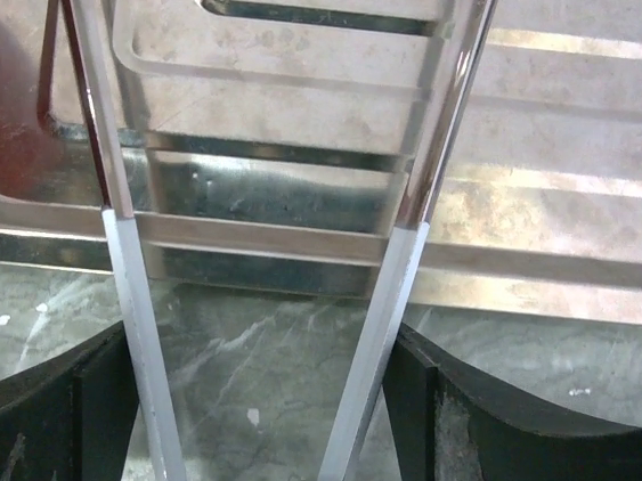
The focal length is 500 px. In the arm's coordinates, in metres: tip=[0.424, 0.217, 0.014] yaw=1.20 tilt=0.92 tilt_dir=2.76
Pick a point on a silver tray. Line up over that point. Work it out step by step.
Silver tray: pixel (594, 225)
Where the gripper would land: (264, 331)
Gap right in the picture ≈ 0.104 m
Gap up in the picture ≈ 0.033 m
Picture right, in the arm's axes = (cos(yaw), sin(yaw)) = (cos(1.20), sin(1.20)) = (0.362, 0.932)
Picture up, in the arm's axes = (-sin(yaw), cos(yaw)) = (-0.932, 0.362)
Move = gap right * picture right + gap up * picture up = 0.104 * (0.362, 0.932) + 0.033 * (-0.932, 0.362) = (0.007, 0.109) m
Target = tip + move = (0.424, 0.217) + (0.007, 0.109) = (0.431, 0.326) m
Distance to move = sqrt(0.007^2 + 0.109^2) = 0.109 m
Already lined up (within 0.02 m)? 0.109 >= 0.02, so no
